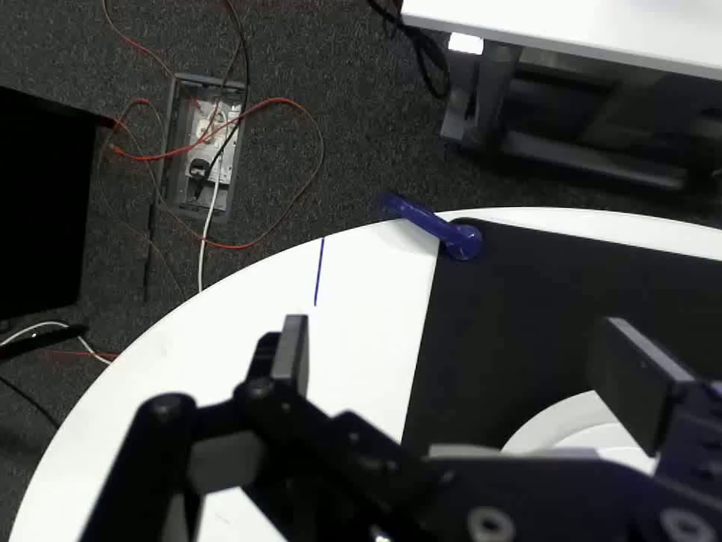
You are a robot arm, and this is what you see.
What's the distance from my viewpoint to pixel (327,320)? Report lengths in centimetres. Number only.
52.0
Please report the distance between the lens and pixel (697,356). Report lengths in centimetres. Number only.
43.5
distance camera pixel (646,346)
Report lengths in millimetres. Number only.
142
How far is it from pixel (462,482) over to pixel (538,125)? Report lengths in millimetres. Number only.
1166
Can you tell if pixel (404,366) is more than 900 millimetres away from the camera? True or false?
false
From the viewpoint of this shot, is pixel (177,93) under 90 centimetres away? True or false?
false
